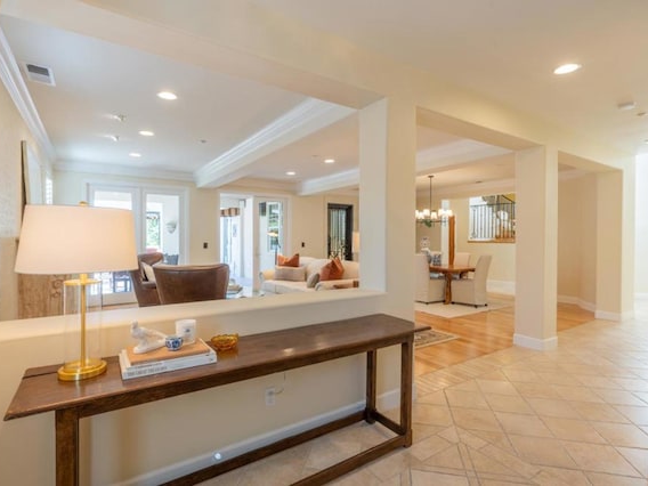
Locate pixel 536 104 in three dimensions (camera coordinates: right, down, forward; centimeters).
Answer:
(200, -131, 334)

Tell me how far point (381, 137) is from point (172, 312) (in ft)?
5.82

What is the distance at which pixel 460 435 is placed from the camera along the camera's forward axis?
2.23 meters

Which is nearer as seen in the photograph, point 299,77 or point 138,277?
point 299,77

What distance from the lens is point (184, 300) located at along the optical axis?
329cm

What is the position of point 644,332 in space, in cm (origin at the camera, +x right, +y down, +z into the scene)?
(418, 117, 464)

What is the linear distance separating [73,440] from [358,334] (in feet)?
4.30

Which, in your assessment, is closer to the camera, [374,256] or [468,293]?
[374,256]

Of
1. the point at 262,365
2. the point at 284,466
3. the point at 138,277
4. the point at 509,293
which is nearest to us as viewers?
the point at 262,365

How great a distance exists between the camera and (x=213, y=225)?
7.18m

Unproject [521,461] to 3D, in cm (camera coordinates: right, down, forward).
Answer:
(111, 122, 198)

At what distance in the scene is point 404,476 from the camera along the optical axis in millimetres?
1849

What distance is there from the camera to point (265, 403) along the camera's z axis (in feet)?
6.68

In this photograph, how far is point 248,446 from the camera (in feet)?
6.45

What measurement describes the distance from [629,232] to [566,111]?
3.01 m

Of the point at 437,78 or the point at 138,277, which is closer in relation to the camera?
the point at 437,78

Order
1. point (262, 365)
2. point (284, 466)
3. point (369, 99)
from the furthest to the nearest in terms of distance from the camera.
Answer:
point (369, 99)
point (284, 466)
point (262, 365)

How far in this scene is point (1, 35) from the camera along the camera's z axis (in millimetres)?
2181

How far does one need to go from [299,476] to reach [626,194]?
601cm

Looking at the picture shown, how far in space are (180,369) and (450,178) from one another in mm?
6709

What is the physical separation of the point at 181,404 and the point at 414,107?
2.45m

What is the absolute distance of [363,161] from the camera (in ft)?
8.79

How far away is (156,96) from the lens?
3.12m
